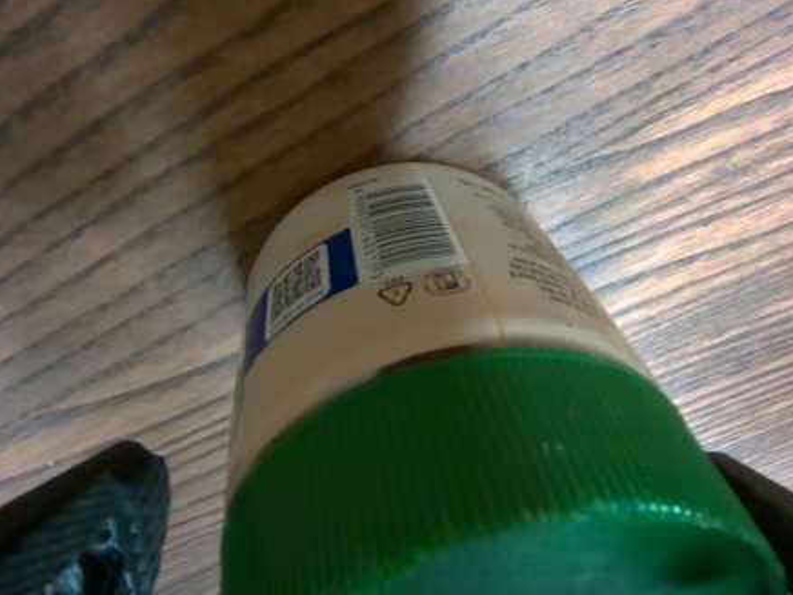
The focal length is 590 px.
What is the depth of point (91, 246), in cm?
11.9
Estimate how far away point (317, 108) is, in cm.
11.3
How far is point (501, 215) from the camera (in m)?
0.104
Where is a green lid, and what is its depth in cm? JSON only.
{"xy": [499, 473], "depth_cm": 5.4}
